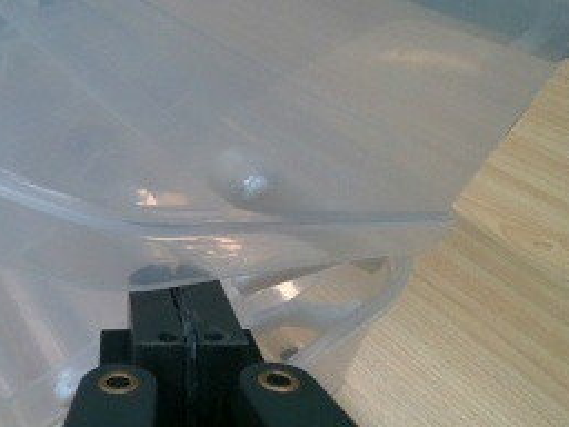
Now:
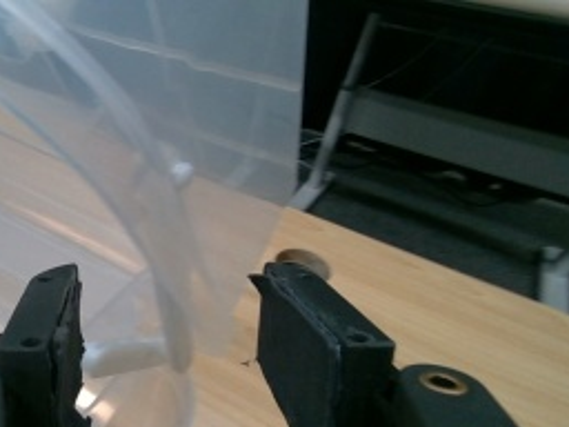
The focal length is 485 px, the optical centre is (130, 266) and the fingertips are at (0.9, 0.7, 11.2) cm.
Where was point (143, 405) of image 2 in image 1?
[339, 280]
